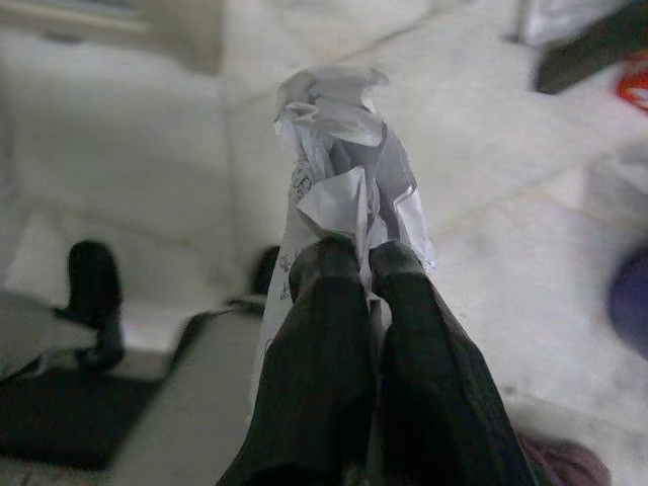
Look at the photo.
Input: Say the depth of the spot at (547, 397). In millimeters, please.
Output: 695
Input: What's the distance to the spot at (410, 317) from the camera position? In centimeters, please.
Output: 6.6
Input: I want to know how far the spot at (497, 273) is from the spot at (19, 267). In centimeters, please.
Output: 74.7
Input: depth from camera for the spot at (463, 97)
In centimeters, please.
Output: 63.5
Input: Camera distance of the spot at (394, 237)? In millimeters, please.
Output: 103
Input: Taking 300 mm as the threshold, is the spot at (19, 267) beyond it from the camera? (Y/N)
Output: Y
